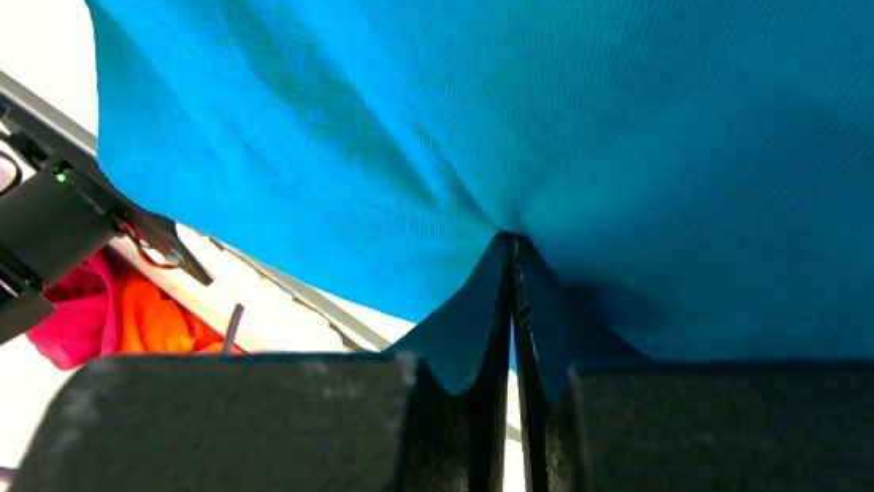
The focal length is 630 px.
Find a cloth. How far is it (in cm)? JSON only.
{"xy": [80, 330], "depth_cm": 60.3}
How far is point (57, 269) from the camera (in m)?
0.393
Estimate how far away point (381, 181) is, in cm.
14.7
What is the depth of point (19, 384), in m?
0.688
